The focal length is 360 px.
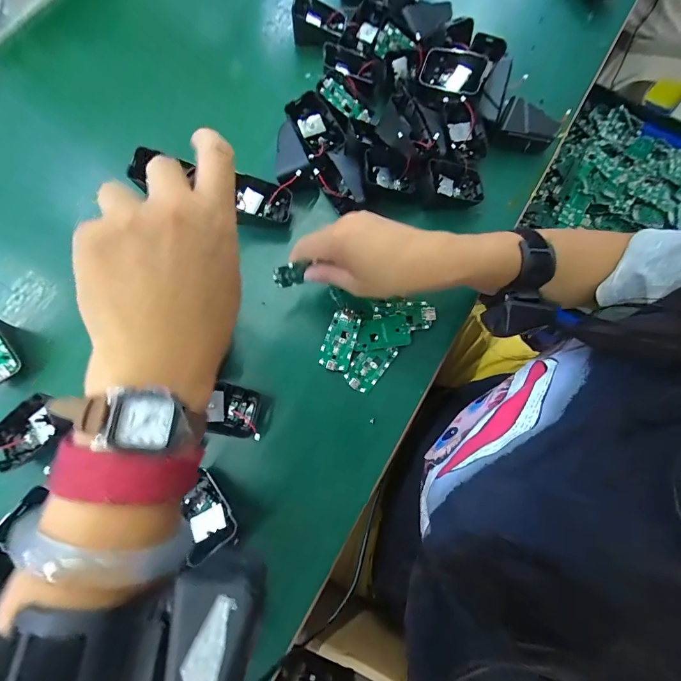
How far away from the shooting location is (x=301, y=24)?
0.453 metres

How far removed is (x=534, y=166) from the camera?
44.9cm

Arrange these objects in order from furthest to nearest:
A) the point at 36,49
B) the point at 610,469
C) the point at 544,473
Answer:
the point at 36,49, the point at 544,473, the point at 610,469

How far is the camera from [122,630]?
13.2cm

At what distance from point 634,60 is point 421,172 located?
0.962 meters

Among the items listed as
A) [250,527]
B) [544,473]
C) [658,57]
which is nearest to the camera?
[544,473]

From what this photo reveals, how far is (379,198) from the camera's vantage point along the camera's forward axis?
38.4 centimetres

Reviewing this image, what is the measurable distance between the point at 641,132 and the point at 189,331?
2.955ft

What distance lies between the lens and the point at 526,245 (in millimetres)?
303

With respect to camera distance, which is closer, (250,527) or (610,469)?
(610,469)

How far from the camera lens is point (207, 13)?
2.510 feet

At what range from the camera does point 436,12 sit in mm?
448

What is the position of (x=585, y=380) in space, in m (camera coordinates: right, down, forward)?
(0.147, 0.024, 0.214)

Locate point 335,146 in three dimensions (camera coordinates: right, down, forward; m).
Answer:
(-0.006, -0.224, 0.411)

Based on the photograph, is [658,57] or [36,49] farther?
[658,57]

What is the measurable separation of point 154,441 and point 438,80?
1.556 ft

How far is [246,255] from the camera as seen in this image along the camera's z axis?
0.395 m

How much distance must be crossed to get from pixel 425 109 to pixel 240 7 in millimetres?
661

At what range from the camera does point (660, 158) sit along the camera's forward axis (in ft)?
2.112

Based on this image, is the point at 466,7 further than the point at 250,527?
Yes

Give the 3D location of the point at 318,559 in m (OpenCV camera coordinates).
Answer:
(-0.020, 0.194, 0.316)

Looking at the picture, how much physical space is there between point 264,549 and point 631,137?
909 millimetres

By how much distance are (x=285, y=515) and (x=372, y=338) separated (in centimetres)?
18.9
